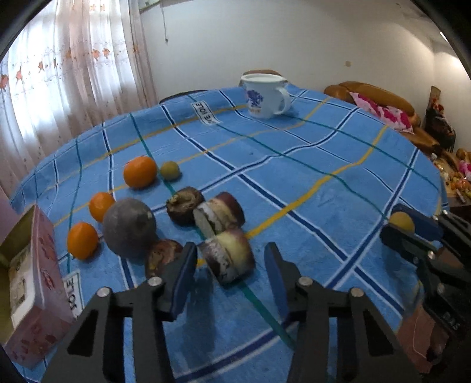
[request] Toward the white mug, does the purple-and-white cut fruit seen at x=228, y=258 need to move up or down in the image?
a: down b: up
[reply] b
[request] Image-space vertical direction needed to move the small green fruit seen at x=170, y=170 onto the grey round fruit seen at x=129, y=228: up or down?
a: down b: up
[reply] a
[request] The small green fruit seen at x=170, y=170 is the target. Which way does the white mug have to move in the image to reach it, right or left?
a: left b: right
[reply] a
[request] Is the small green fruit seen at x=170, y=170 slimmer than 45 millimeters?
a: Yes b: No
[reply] a
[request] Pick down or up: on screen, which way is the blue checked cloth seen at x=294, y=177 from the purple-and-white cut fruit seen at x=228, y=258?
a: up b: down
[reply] a
